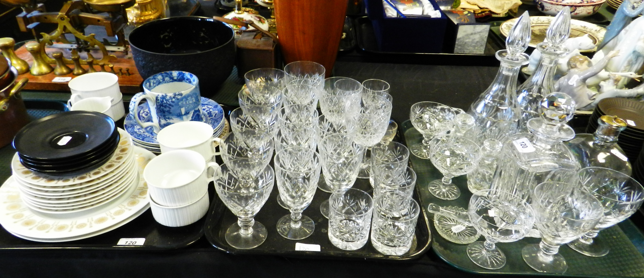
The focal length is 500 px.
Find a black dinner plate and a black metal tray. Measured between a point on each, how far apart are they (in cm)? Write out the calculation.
Black dinner plate: at (64, 135), depth ~ 82.1 cm
Black metal tray: at (319, 235), depth ~ 82.2 cm
Offset in the image plane ~ 45.0 cm
Depth offset = 82.2 - 82.1 = 0.1 cm
Distance = sqrt(offset in the image plane**2 + depth offset**2) = sqrt(45.0**2 + 0.1**2) = 45.0 cm
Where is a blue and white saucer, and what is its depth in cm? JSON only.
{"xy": [149, 132], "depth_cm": 98.9}
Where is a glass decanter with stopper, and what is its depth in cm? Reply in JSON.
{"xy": [504, 87], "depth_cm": 97.2}
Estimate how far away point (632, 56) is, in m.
1.141
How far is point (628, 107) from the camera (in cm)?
107.4
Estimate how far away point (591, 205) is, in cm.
81.2
